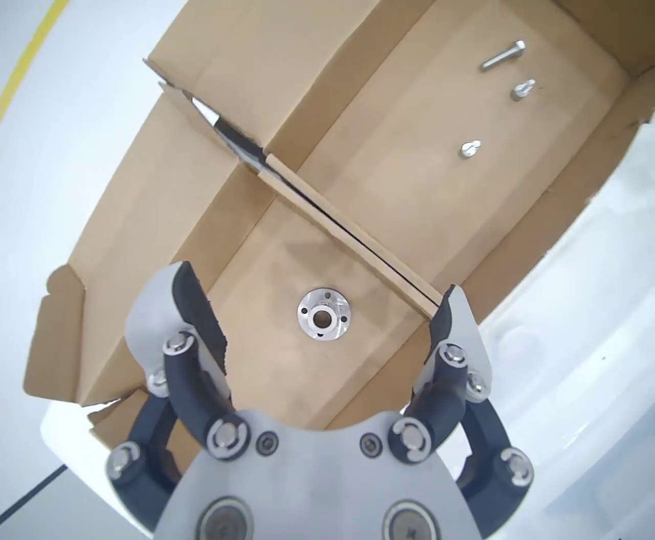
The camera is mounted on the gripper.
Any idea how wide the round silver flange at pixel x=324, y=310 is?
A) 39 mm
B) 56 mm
B) 56 mm
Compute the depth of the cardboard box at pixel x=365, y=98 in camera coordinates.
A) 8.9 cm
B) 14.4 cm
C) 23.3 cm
C) 23.3 cm
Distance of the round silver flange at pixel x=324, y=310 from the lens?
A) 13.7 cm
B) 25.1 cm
B) 25.1 cm
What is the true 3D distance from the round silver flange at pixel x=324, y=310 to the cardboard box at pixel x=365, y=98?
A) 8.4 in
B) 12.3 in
A) 8.4 in
